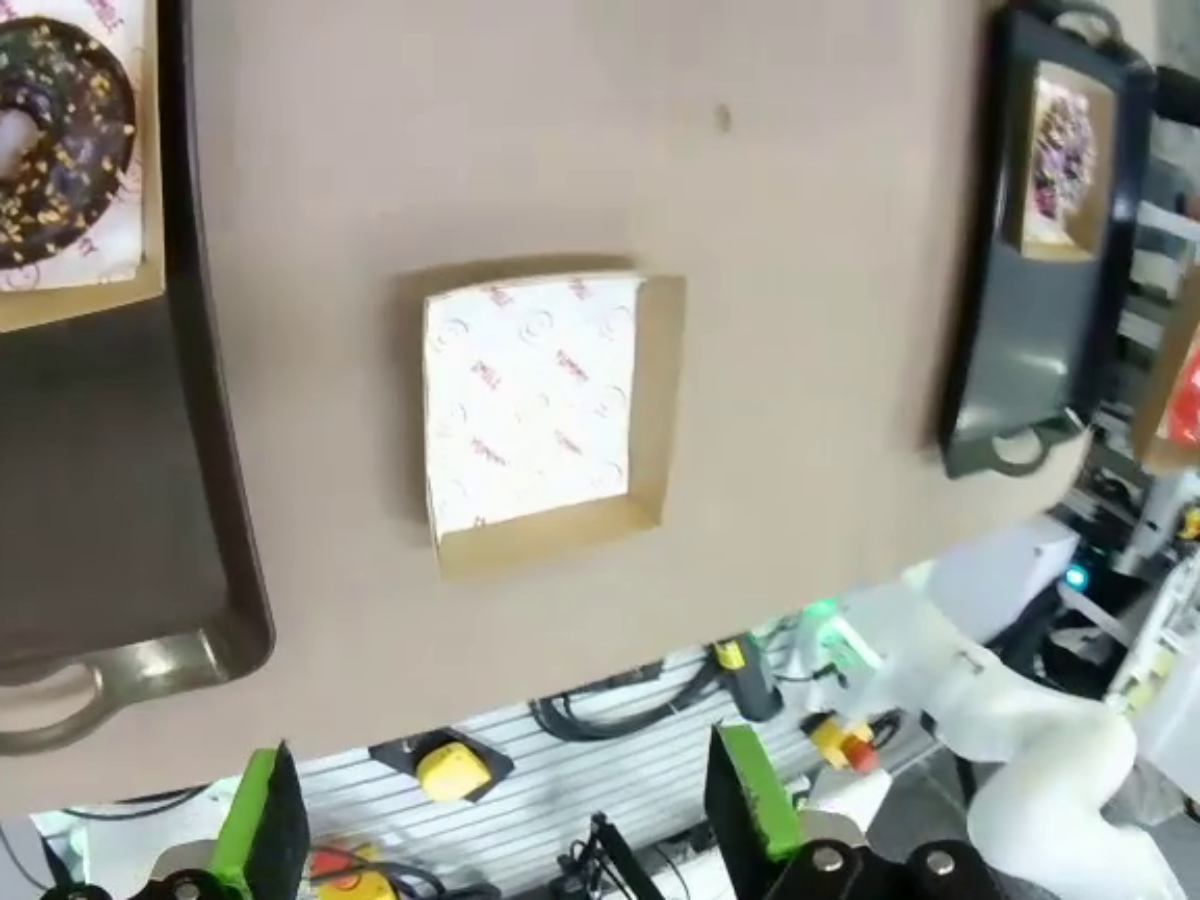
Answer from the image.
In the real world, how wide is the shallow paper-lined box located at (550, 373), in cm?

12.7 cm

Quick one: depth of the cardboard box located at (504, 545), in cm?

39.6 cm

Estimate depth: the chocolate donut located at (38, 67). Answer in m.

0.184 m

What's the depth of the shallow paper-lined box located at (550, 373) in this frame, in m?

0.372 m

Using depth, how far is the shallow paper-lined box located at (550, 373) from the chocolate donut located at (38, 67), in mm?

270 mm

